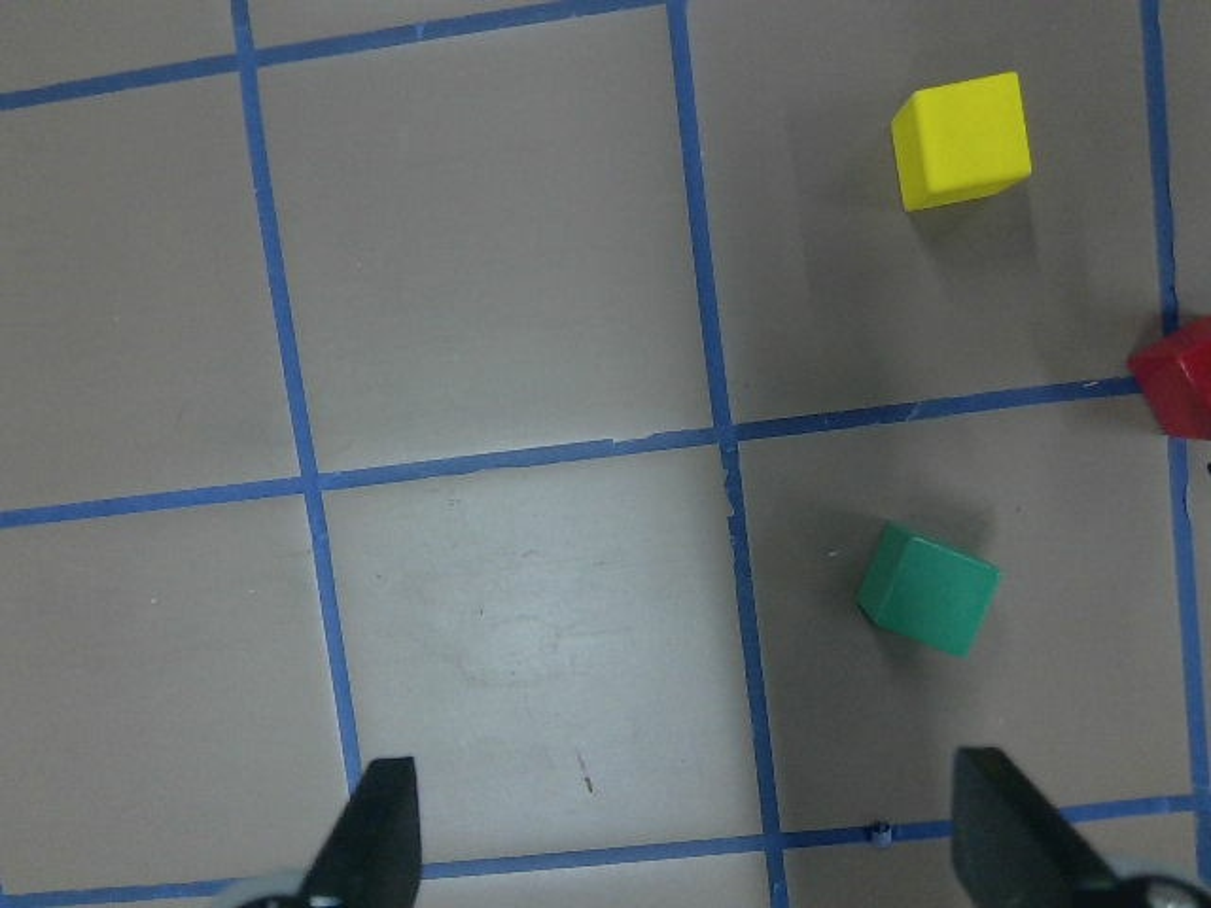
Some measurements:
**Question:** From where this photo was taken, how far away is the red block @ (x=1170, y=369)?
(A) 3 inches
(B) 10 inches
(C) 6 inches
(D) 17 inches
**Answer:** D

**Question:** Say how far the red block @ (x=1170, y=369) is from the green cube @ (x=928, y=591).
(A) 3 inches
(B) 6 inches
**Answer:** B

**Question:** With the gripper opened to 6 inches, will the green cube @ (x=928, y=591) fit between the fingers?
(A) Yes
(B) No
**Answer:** A

